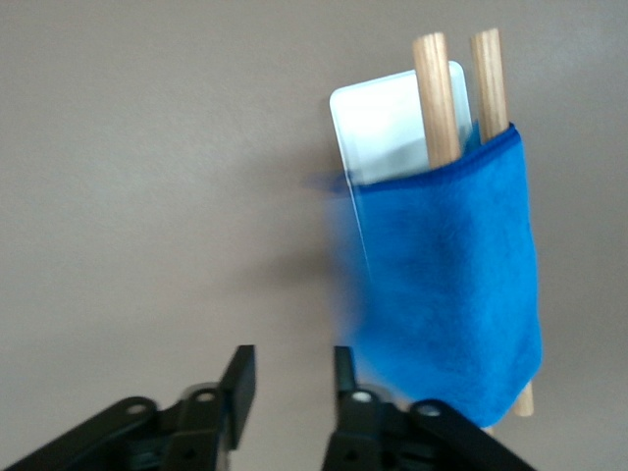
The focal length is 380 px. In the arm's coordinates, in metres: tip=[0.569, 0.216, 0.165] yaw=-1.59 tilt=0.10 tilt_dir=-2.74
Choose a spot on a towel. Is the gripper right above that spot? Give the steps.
Towel: at (437, 257)
Going straight down, the gripper lands at: (297, 275)
Gap right in the image ≈ 0.077 m
Gap up in the image ≈ 0.043 m
Image right, in the arm's axes = (cos(yaw), sin(yaw)) = (cos(-1.59), sin(-1.59)) = (-0.019, -1.000)
Image up, in the arm's axes = (-sin(yaw), cos(yaw)) = (1.000, -0.019)
Move = gap right × image right + gap up × image up = 0.077 × (-0.019, -1.000) + 0.043 × (1.000, -0.019) = (0.042, -0.078) m
New position = tip + move = (0.569, 0.216) + (0.042, -0.078) = (0.611, 0.138) m
Distance to move = √(0.042² + (-0.078)²) = 0.089 m
Lined up (within 0.02 m)? 0.089 ≥ 0.02, so no
